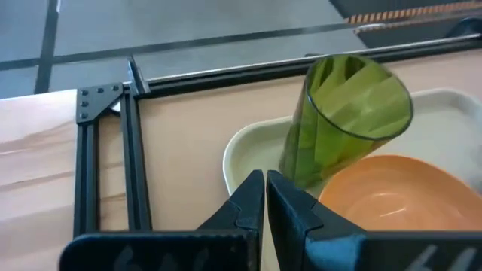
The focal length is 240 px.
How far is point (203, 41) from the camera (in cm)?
194.5
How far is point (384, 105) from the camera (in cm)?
22.6
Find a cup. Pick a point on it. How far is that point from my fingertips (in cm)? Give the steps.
Where the fingertips would meet: at (265, 181), depth ≈ 11.0 cm
Cup: at (354, 113), depth ≈ 25.2 cm
Forward = object depth - fingertip depth = 25.2 - 11.0 = 14.2 cm
Right of the fingertips ≈ 10.5 cm
Down from the fingertips ≈ -4.5 cm
Straight-line distance = √(forward² + right² + down²) = √(14.2² + 10.5² + (-4.5)²) = 18.2 cm
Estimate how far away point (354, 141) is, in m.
0.203
